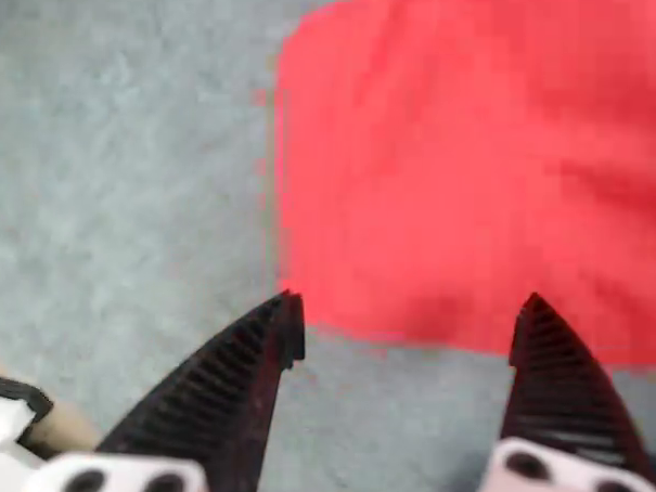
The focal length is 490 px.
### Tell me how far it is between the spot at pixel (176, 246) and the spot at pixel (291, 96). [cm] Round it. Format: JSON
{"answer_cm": 7}

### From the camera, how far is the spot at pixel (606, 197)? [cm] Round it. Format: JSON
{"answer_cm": 15}

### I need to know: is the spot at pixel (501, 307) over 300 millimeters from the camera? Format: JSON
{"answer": false}

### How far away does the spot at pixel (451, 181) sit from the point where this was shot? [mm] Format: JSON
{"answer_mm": 153}

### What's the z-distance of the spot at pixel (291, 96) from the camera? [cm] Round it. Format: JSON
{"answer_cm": 14}

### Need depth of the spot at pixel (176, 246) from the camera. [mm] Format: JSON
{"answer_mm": 173}

